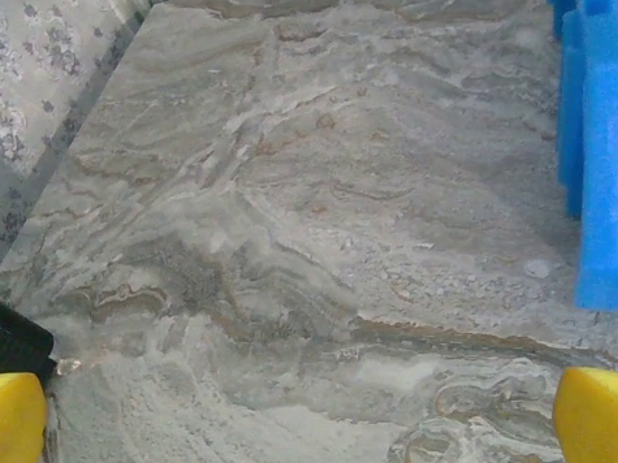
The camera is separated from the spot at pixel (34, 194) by 45.2 centimetres.
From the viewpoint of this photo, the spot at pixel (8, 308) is 25.3 centimetres away.
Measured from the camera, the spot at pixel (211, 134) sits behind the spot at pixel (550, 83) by 7.5 centimetres.
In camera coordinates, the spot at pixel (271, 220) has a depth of 30.9 centimetres.
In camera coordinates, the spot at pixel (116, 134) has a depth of 41.8 centimetres.
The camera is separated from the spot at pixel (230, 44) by 44.2 centimetres.
